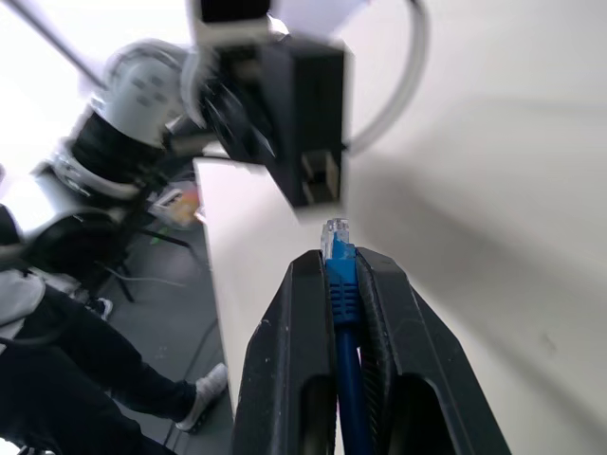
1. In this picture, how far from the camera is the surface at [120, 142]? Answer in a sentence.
The distance from the camera to the surface at [120, 142] is 26.0 cm.
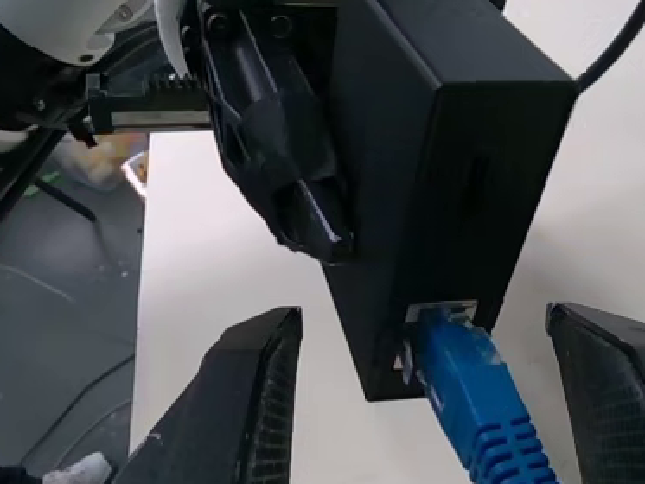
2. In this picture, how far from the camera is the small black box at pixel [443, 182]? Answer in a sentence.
The distance from the camera to the small black box at pixel [443, 182] is 9.1 cm.
